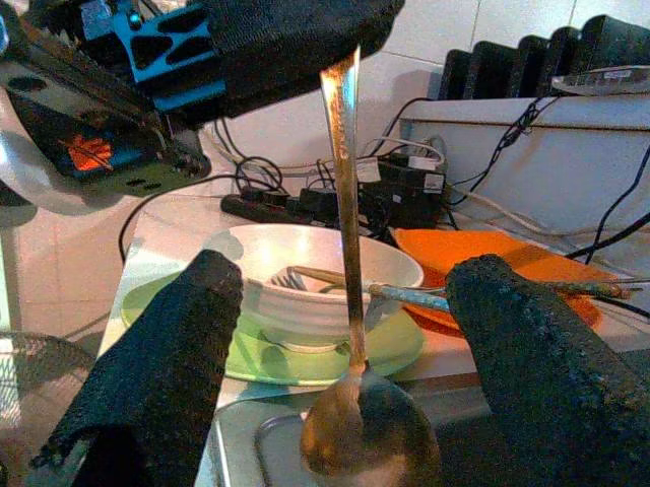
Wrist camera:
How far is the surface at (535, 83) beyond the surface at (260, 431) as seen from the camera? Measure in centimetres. Around 43.9 cm
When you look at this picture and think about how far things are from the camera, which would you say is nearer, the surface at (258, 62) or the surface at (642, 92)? The surface at (258, 62)
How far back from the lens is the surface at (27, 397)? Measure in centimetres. Around 70.9 cm
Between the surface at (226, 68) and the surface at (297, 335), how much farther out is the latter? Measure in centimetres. Around 15.4 cm
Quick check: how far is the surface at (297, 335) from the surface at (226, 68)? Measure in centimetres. Around 18.6 cm
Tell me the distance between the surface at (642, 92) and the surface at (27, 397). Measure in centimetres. Around 98.8 cm
